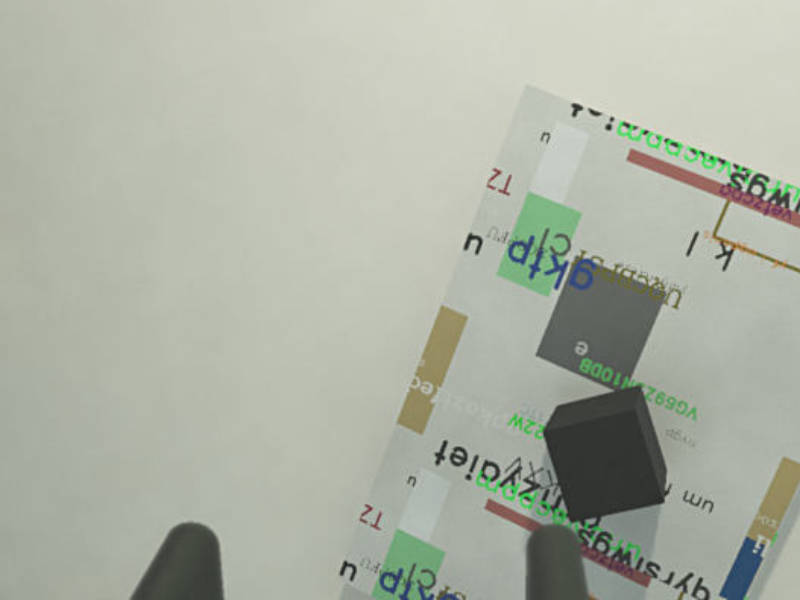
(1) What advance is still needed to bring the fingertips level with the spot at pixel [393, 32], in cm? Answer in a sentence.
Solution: Projected onto the approach axis, the distance from the fingertips to the spot at pixel [393, 32] comes to 26.8 centimetres.
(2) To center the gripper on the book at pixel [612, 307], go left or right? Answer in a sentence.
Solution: With respect to the fingers, the book at pixel [612, 307] is located on the right.
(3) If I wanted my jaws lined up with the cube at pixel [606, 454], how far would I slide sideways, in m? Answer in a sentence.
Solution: The side offset from the fingertips to the cube at pixel [606, 454] works out to 0.057 metres to the right.
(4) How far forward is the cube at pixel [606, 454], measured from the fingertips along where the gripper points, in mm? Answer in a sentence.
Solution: Ignoring sideways offset, the cube at pixel [606, 454] is ahead of the fingertips along the gripper's axis by 170 millimetres.
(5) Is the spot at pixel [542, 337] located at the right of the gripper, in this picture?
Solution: yes
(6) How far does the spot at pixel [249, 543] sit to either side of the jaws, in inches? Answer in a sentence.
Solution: The lateral shift required before the jaws line up with the spot at pixel [249, 543] is 3.6 inches to the left.
